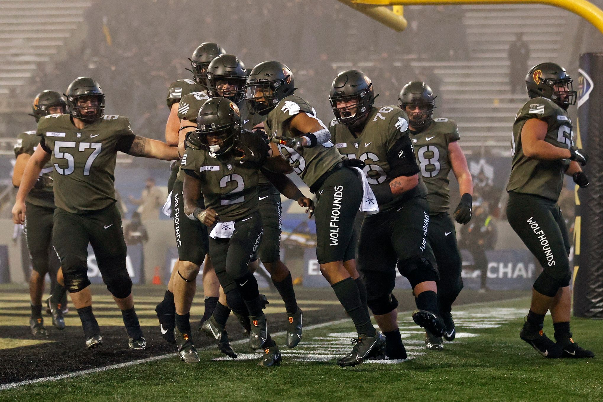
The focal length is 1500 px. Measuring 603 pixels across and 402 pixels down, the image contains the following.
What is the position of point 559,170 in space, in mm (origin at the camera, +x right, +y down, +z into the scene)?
(1623, -194, 9445)

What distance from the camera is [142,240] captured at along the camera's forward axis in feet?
91.2

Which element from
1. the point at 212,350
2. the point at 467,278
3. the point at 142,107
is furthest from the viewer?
the point at 142,107

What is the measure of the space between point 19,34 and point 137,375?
93.1 ft

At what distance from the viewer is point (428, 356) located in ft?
31.6

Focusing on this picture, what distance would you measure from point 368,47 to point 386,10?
60.7 ft

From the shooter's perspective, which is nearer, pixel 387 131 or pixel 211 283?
pixel 387 131

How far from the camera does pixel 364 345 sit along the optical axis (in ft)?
27.3

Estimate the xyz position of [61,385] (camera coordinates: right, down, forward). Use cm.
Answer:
(-125, 96, 782)

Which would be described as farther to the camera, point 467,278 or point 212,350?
point 467,278

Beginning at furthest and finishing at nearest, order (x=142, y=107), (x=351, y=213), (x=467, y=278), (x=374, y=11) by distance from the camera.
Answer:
1. (x=142, y=107)
2. (x=467, y=278)
3. (x=374, y=11)
4. (x=351, y=213)

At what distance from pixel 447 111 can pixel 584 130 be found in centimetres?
1686

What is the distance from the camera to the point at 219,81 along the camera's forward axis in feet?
33.3

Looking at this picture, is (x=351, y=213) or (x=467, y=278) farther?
(x=467, y=278)

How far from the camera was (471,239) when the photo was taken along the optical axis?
26.2 metres

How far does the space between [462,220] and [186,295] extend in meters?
1.93

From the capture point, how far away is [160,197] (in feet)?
93.6

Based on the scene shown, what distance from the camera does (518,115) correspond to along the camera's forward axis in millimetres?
9555

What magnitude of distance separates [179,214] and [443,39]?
2395cm

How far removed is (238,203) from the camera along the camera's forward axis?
29.5ft

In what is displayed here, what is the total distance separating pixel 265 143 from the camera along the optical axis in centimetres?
908

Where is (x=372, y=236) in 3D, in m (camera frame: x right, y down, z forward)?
(0.43, 0.21, 9.12)

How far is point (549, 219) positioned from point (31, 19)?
2857 cm
